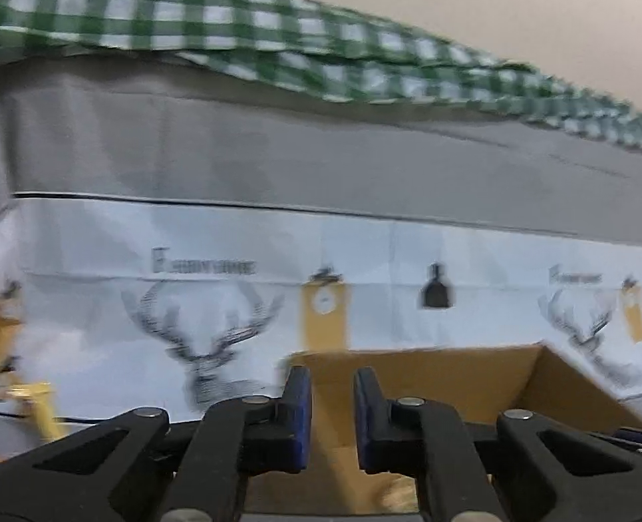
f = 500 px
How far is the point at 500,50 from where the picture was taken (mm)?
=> I'd say 821 millimetres.
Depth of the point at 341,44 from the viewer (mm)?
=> Depth: 603 millimetres.
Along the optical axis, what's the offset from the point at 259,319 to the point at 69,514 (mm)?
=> That's about -544 millimetres.
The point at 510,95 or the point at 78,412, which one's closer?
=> The point at 78,412, I think.
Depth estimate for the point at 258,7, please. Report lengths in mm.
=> That's 576 millimetres.
